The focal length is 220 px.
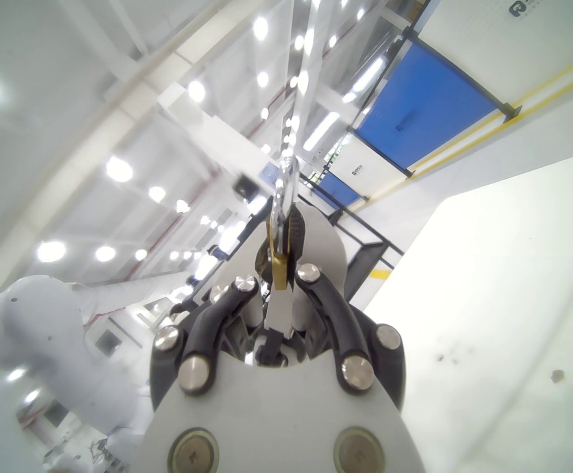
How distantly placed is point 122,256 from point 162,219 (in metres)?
1.081

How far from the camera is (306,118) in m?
5.448

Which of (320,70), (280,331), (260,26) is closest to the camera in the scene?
(280,331)

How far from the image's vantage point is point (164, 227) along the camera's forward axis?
4.913 m

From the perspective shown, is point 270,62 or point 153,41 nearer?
point 153,41

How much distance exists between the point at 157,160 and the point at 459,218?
13.655 feet

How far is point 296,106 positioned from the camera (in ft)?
17.107

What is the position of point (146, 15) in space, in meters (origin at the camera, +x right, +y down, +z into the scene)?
(-1.585, -2.487, 2.288)

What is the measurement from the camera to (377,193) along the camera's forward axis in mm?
3754

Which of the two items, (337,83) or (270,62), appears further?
(337,83)

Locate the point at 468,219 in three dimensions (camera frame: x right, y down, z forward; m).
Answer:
(0.409, -0.021, 0.453)

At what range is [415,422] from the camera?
271mm

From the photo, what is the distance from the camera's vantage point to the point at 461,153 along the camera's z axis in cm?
204.8

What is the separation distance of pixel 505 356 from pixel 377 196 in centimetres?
383.5

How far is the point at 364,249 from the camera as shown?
143.1 cm

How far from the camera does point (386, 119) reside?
8.221 feet

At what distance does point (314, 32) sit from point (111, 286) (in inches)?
249.05
